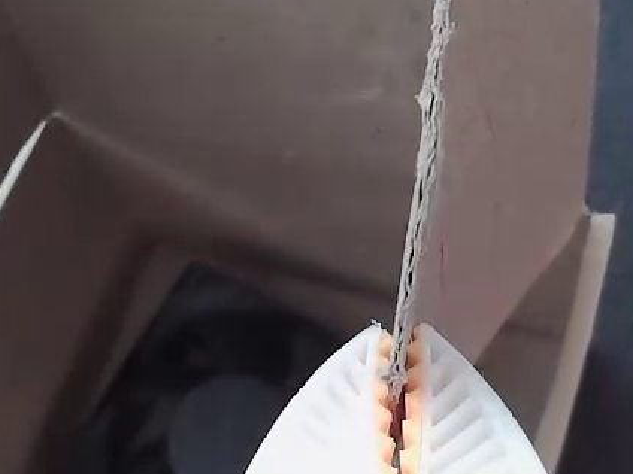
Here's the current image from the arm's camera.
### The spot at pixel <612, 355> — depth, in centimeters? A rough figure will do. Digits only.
26

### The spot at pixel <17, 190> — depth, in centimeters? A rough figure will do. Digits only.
24

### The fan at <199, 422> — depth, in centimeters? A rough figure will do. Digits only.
27

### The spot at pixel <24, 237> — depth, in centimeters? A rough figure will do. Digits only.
25

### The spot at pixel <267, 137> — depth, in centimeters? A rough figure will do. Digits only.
23

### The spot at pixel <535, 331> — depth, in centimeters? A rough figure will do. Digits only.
27

